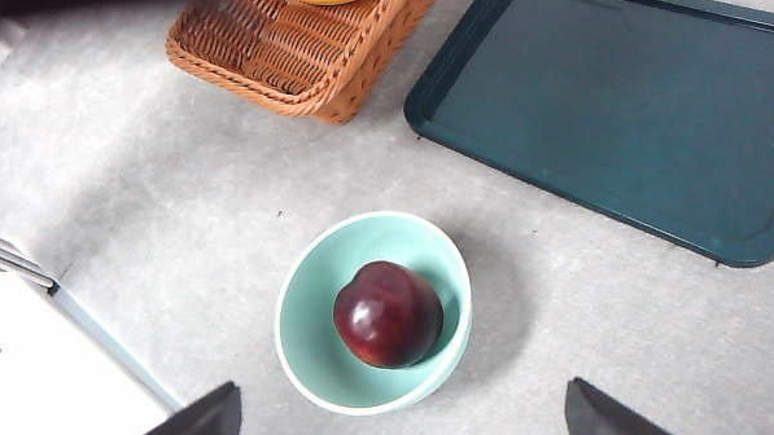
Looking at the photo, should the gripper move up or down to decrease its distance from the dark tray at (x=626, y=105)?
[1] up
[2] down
1
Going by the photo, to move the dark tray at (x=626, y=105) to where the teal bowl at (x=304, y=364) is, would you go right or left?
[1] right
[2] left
2
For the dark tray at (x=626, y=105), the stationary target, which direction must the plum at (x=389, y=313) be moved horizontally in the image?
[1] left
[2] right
2
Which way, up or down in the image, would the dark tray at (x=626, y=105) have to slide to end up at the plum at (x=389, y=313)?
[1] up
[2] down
2
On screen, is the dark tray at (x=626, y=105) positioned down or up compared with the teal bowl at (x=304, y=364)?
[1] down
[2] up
2
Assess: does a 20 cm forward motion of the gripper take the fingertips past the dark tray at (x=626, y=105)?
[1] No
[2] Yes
1
